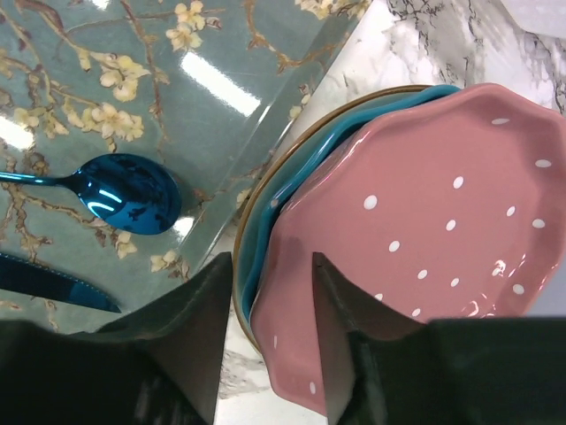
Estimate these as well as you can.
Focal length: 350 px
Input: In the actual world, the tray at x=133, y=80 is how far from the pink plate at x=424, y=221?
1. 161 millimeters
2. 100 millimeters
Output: 1
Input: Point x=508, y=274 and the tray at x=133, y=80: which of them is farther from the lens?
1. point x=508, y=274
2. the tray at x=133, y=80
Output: 1
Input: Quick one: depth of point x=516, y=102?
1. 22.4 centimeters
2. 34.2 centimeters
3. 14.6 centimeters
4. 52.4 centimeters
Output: 3
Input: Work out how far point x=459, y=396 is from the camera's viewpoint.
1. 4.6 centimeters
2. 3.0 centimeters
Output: 2
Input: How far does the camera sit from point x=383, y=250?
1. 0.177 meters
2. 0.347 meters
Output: 1
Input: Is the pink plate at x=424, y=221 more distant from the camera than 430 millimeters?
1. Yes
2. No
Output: 2
